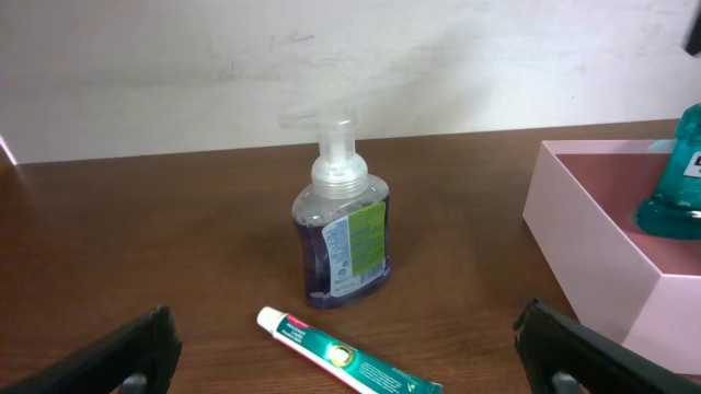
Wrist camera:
* **L/R of the shallow white-walled box at [627, 271] w.r.t. gripper:** Right.
* **wrist-cam TCP alignment to the toothpaste tube at [305, 339]:** Left by 3.4 cm, then down by 13.8 cm.
* **the teal mouthwash bottle at [668, 218] offset from gripper (L/R):** Right by 29.2 cm.
* **the soap pump bottle at [342, 204] offset left or right of the gripper:** Left by 0.6 cm.
* **remaining gripper advance to the shallow white-walled box at [627, 271]:** 10.6 cm.
